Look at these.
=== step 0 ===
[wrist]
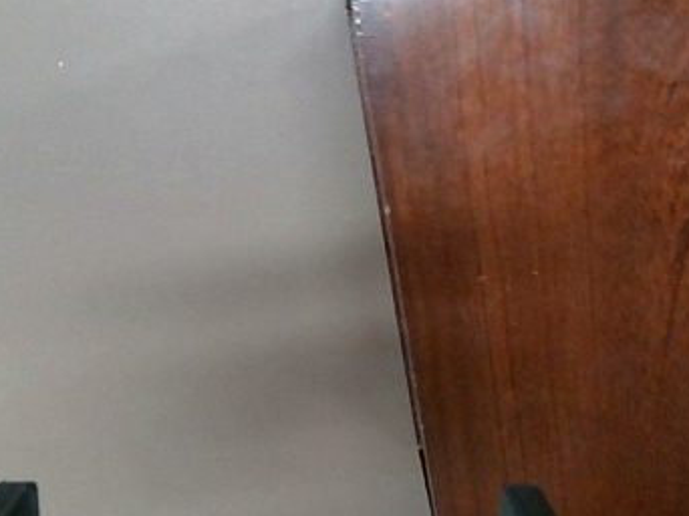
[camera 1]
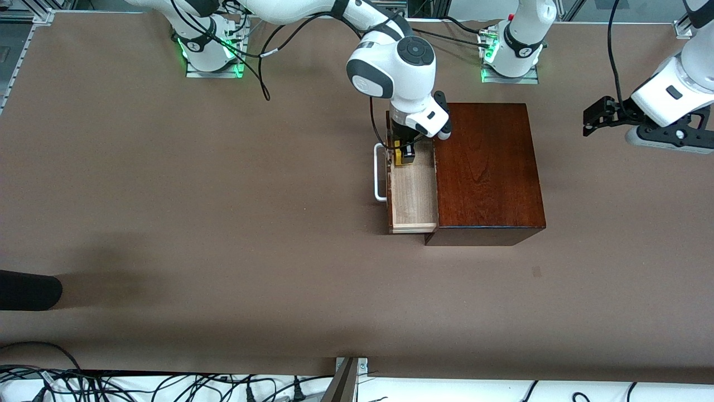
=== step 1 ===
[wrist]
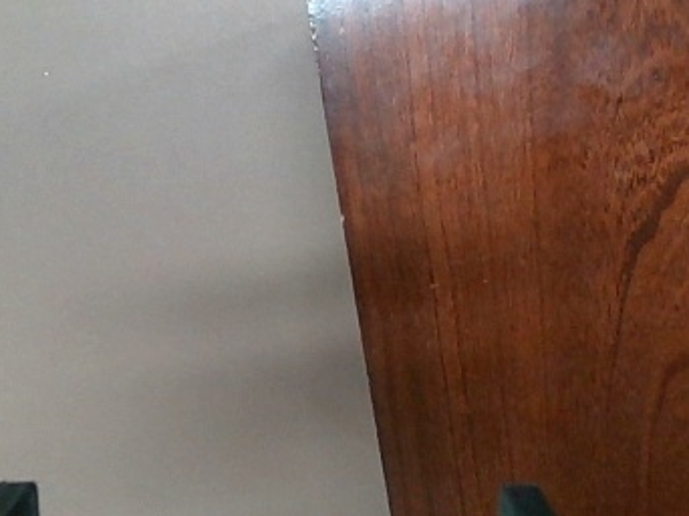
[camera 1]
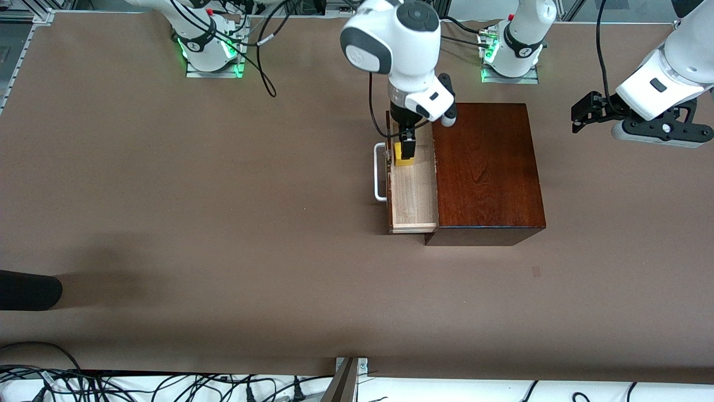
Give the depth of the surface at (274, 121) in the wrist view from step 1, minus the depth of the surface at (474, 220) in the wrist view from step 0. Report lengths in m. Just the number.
0.203

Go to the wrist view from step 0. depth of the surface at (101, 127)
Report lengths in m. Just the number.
0.534

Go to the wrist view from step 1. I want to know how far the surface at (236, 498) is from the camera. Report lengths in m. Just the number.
0.608

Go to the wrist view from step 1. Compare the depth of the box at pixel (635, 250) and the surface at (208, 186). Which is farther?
surface at (208, 186)

